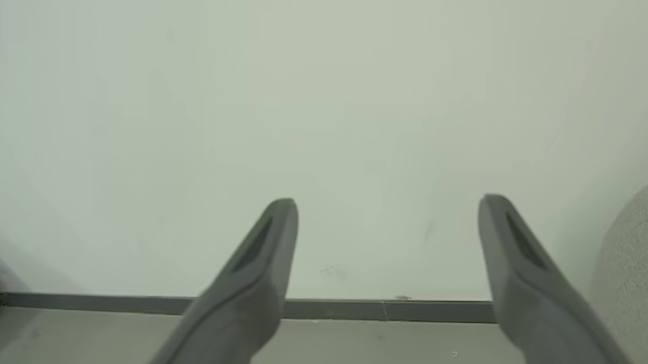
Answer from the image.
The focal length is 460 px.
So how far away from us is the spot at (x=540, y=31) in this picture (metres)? Approx. 0.446 metres.
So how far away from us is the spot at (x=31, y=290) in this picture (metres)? Approx. 1.107 metres.
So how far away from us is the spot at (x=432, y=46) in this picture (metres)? Approx. 0.492 metres.
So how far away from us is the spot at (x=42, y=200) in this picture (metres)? Approx. 0.887 metres.
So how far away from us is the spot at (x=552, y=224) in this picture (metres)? Approx. 0.561 metres.
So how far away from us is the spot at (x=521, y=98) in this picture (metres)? Approx. 0.490 metres.
